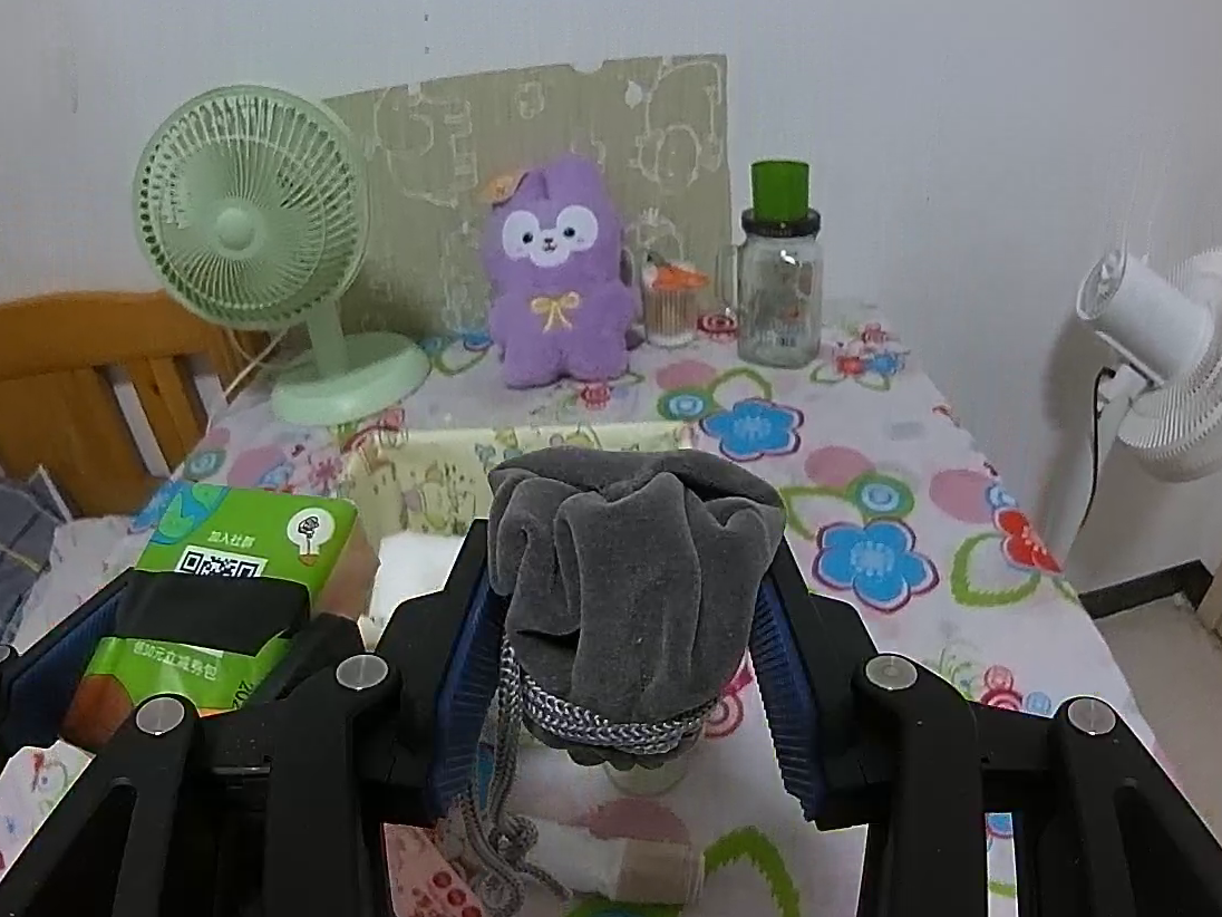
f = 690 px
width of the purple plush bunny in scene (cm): 12.3
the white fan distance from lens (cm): 55.6
